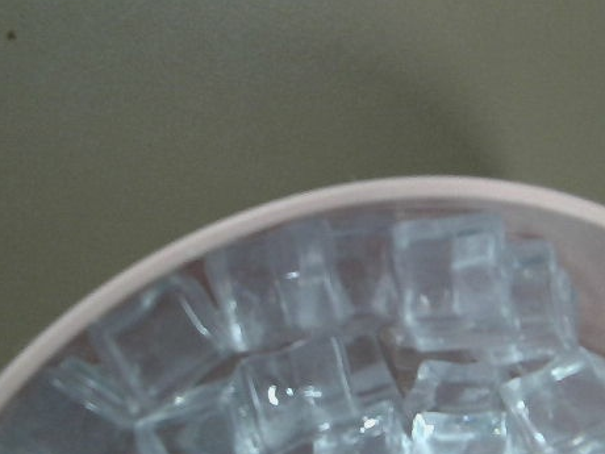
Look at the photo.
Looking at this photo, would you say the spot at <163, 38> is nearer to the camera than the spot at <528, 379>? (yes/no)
no
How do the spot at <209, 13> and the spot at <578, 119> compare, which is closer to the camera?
the spot at <209, 13>
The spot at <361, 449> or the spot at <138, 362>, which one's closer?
the spot at <138, 362>
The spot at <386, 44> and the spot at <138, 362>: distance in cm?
13.4 cm
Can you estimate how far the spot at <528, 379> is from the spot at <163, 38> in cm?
13.9 cm
